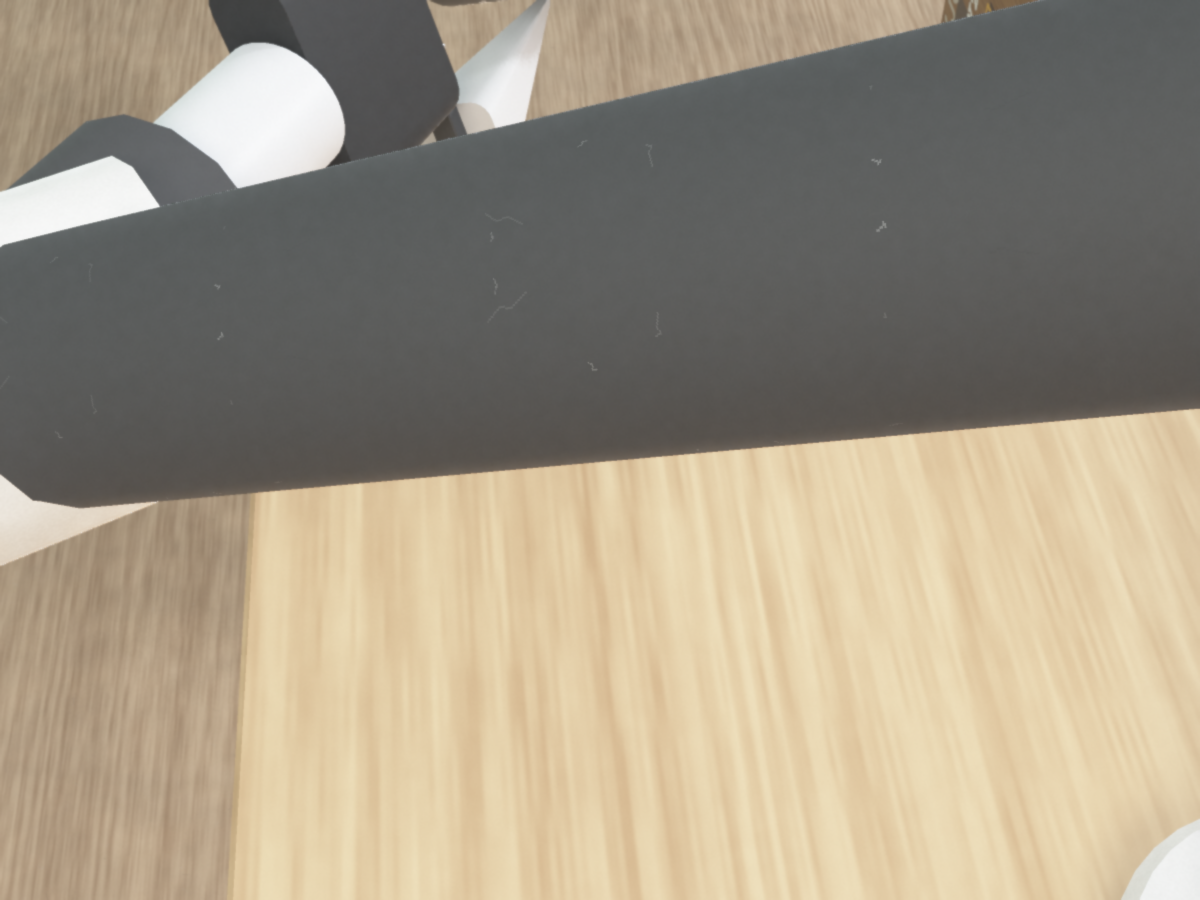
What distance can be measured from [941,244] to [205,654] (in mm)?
1207

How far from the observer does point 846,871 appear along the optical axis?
19.54 inches

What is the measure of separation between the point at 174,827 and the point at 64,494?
948 millimetres

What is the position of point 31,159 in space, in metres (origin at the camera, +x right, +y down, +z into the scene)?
(-0.576, -0.294, 1.804)

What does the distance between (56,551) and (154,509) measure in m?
0.086

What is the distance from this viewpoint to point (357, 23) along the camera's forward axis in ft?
1.693

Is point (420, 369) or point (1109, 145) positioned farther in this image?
point (420, 369)

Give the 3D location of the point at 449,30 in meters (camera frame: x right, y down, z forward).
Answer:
(-0.167, -0.465, 1.977)

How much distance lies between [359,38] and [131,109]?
1.432m

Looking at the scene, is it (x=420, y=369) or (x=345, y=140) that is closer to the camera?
(x=420, y=369)

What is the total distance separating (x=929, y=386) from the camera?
264mm

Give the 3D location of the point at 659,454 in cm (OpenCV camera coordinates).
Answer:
(1.0, 0.1, 31.3)

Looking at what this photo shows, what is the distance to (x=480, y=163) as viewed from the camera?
1.002 ft

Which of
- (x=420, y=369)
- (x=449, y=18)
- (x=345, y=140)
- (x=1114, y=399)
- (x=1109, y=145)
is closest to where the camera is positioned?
(x=1109, y=145)

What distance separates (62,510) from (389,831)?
0.485 ft

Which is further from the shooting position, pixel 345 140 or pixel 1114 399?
pixel 345 140

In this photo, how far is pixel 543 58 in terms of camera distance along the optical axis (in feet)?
6.380

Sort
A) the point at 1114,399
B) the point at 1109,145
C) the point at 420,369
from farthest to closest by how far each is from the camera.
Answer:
the point at 420,369 → the point at 1114,399 → the point at 1109,145

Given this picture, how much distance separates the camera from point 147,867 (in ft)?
4.129

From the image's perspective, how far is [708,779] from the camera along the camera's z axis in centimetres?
51.6

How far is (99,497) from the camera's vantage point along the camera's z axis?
389 mm

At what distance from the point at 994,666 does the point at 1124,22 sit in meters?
0.334

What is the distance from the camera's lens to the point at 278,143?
0.478 meters
